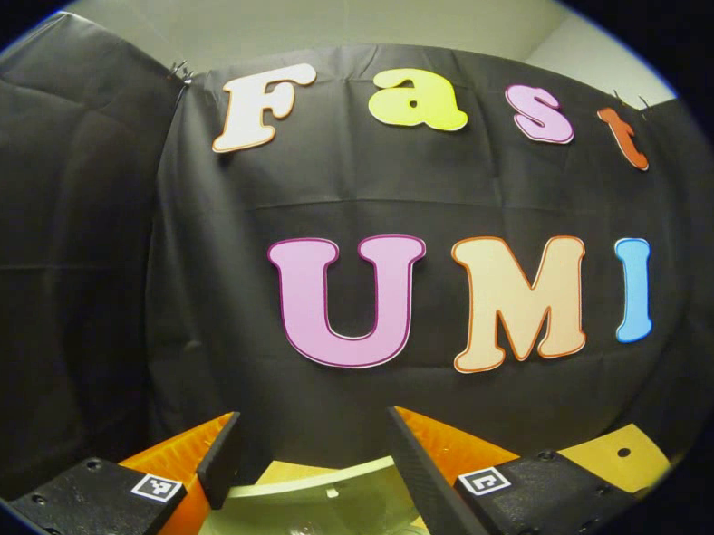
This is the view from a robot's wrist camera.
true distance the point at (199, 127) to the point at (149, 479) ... 82.5 cm
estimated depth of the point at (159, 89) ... 49.5 cm
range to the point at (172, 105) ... 57.7 cm
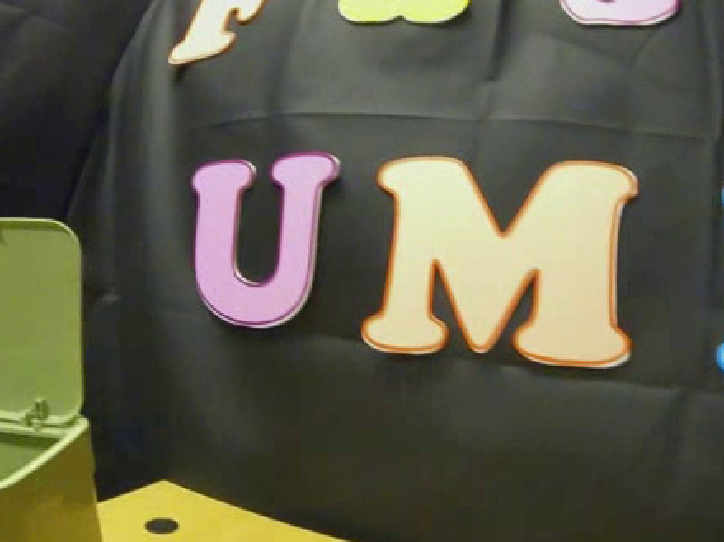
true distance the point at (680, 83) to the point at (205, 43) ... 81.7 cm
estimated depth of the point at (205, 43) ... 94.6 cm
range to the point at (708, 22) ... 61.2 cm
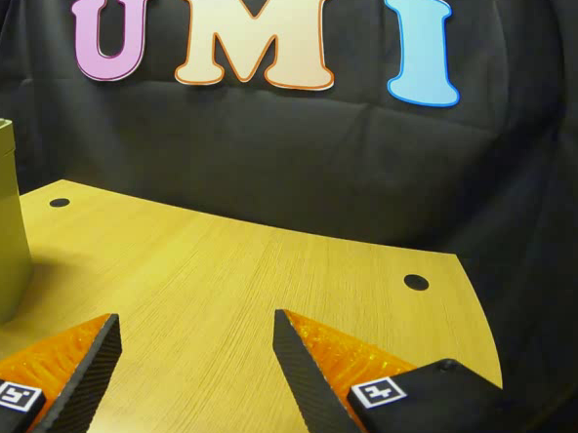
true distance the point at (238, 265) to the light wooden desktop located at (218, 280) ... 5.8 cm
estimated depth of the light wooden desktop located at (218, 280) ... 49.8 cm
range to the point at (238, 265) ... 54.7 cm
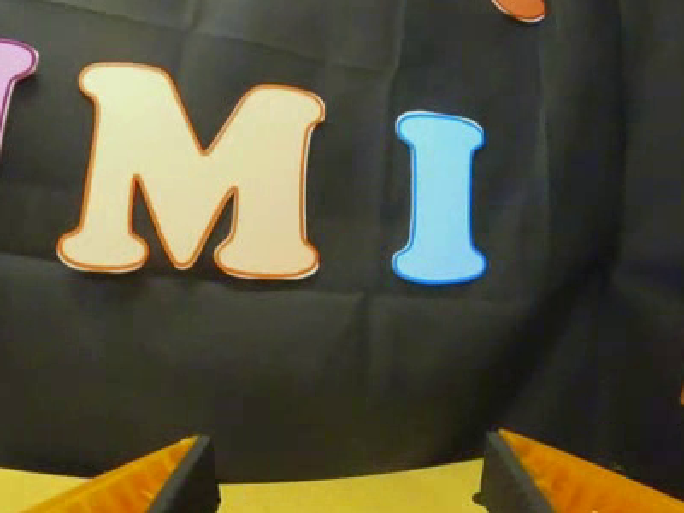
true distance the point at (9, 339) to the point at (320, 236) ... 44.7 cm
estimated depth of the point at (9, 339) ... 58.6 cm
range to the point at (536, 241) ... 86.6 cm
